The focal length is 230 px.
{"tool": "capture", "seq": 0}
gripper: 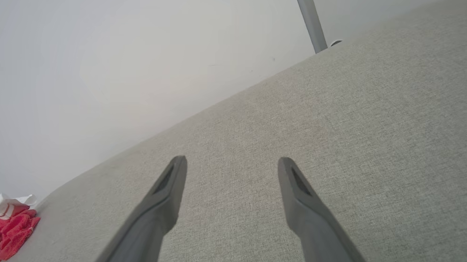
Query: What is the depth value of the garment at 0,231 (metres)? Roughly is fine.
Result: 0.44
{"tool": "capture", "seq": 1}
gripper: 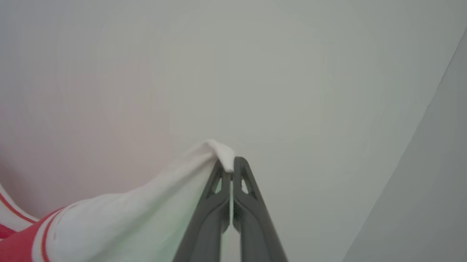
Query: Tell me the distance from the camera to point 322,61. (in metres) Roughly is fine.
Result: 0.22
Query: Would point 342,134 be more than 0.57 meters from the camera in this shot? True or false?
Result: False.
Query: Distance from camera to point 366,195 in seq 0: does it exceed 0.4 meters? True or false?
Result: False.
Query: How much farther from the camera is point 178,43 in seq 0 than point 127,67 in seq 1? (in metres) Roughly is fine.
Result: 0.35
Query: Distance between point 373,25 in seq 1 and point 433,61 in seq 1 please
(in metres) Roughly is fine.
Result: 0.07
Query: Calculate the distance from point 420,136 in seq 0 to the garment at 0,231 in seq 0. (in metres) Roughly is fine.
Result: 0.71
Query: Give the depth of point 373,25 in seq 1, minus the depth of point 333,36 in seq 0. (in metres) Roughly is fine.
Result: -0.42
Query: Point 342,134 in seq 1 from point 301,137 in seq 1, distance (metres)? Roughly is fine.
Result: 0.04
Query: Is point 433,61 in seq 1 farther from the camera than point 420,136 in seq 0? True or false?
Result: True.
